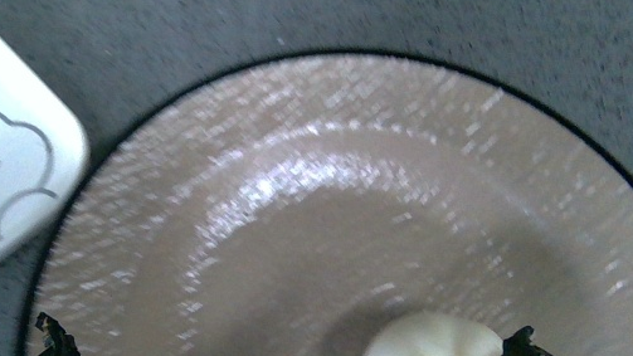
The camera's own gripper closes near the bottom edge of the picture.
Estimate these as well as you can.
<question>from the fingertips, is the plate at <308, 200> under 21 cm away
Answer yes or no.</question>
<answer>Yes.</answer>
